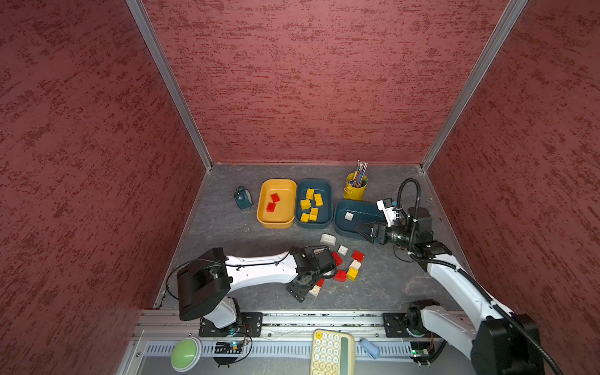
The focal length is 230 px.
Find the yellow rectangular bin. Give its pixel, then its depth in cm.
(277, 203), 107.9 cm
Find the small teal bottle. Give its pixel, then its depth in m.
(243, 196), 1.006 m
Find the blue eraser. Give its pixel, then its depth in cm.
(369, 346), 69.5 cm
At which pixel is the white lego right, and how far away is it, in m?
(355, 264), 0.885 m
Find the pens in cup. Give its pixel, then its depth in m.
(362, 167), 1.010 m
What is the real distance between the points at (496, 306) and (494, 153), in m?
0.611
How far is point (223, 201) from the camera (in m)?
1.088
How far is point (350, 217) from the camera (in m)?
1.021
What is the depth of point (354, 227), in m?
0.755
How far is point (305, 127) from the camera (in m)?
1.098
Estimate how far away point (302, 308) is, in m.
0.791
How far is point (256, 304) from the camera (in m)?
0.798
